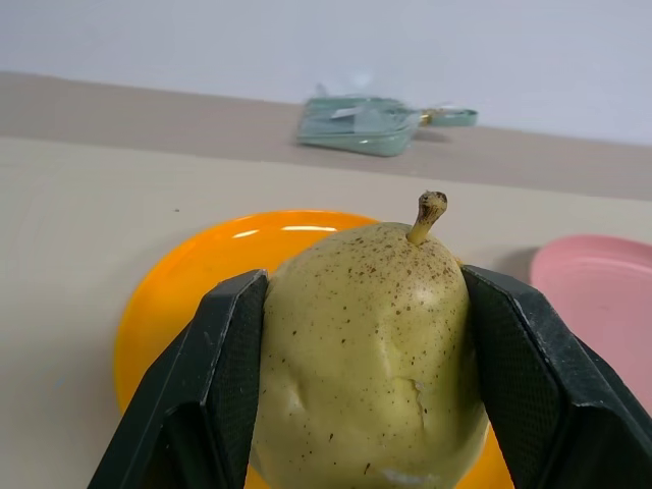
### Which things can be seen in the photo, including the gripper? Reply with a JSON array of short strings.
["pear", "orange plate", "pink plate", "green item with a handle in clear wrapping", "black gripper jaws"]

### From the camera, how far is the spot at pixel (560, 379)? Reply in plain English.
From where the picture was taken, the spot at pixel (560, 379) is about 6 cm away.

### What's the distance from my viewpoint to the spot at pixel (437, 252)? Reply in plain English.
From the viewpoint of this photo, the spot at pixel (437, 252) is 9 cm away.

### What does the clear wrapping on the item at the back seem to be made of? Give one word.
Plastic

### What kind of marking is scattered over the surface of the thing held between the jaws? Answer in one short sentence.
It is dotted with small dark brown specks.

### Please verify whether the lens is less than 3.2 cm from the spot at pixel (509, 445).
no

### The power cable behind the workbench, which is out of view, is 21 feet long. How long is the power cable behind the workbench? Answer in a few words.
21 feet

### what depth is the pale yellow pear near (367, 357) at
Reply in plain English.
Relative to the camera, the pale yellow pear near (367, 357) sits at a depth of 8 cm.

